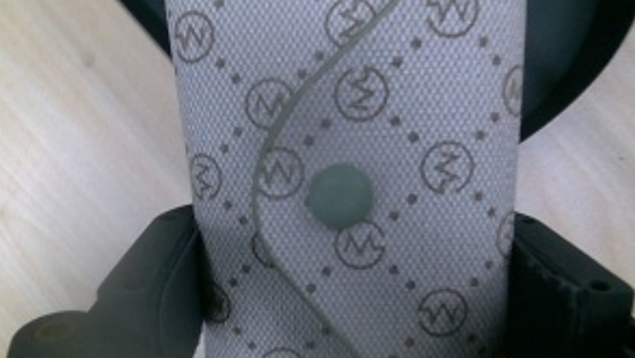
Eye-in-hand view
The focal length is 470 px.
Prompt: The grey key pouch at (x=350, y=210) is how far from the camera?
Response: Approx. 0.072 meters.

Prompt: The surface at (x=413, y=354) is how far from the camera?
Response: Approx. 0.077 meters.

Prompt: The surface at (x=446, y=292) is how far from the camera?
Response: Approx. 0.075 meters.

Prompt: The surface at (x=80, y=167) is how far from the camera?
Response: Approx. 0.203 meters.

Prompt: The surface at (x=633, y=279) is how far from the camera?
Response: Approx. 0.183 meters.

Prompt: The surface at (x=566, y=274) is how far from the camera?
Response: Approx. 0.071 meters.

